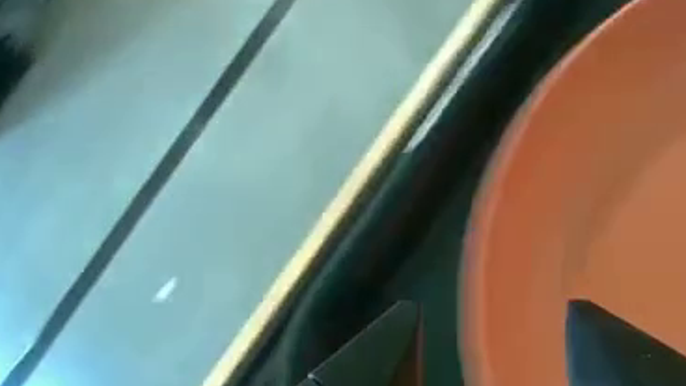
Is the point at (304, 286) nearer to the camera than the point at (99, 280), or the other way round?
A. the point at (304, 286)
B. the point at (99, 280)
A. the point at (304, 286)
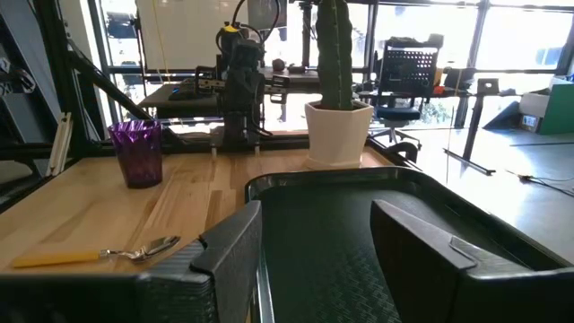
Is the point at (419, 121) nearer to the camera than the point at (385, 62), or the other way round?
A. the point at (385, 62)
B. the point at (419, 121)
A. the point at (385, 62)
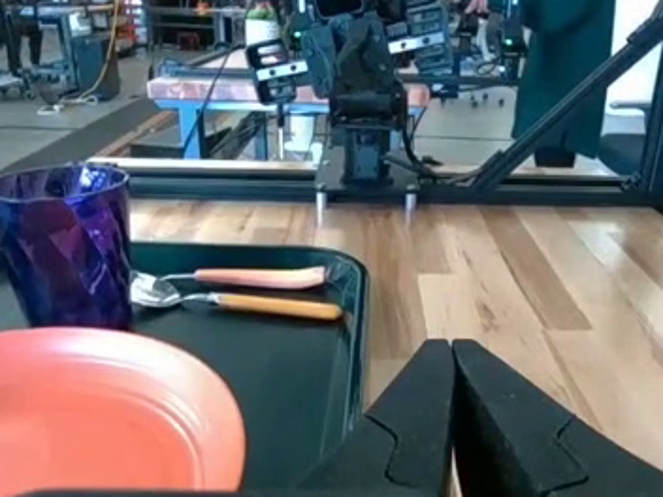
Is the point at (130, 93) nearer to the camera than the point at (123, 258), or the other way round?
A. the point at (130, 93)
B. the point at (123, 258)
B. the point at (123, 258)
